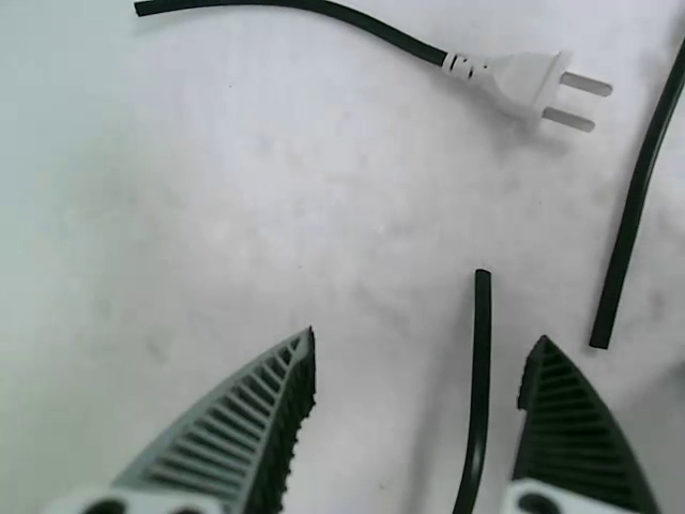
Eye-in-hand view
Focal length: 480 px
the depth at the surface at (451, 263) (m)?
~0.164 metres

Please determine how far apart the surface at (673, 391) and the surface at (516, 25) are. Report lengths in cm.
~13.1 centimetres

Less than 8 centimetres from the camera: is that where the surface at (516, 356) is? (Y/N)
N

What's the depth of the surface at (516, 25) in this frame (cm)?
~17.2 centimetres

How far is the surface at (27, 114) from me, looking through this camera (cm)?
~21.0 centimetres

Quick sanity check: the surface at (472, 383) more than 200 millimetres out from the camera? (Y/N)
N

